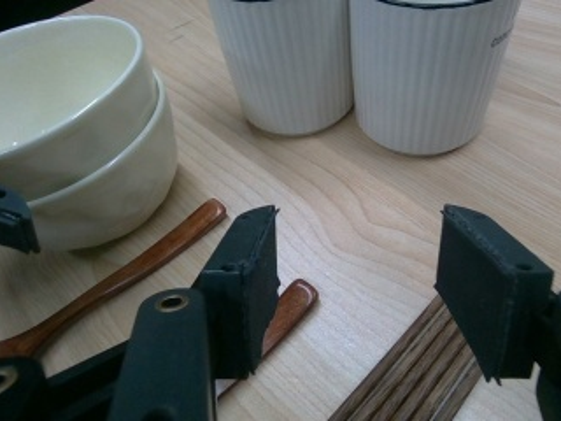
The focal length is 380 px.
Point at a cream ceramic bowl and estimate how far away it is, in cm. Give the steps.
Pixel: (99, 207)
Edges: (47, 248), (172, 130)
Size in the image = √((172 - 47)² + (248 - 130)²) = 172 px
Physical size ≈ 8.5 cm
Depth = focal length · physical size / size in the image = 380 · 8.5 / 172 = 18.8 cm
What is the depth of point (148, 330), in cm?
6.0
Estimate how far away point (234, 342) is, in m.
0.072
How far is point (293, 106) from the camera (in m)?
0.238
